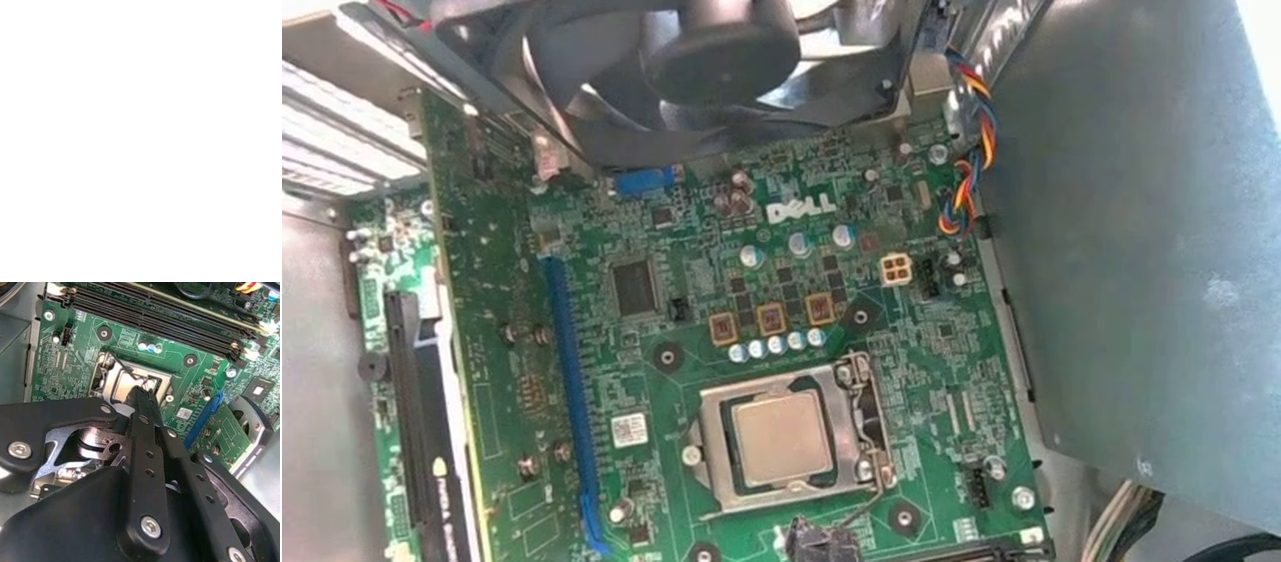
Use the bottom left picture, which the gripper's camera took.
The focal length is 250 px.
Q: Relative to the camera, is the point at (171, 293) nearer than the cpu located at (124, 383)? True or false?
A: true
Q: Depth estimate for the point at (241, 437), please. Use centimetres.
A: approx. 19.1 cm
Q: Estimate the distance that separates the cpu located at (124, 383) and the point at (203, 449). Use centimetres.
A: approx. 9.3 cm
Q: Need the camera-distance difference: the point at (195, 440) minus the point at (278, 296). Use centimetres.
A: approx. 7.1 cm
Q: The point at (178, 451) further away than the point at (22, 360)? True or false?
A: false
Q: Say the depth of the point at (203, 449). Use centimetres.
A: approx. 23.5 cm
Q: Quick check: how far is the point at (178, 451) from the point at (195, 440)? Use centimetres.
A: approx. 14.2 cm
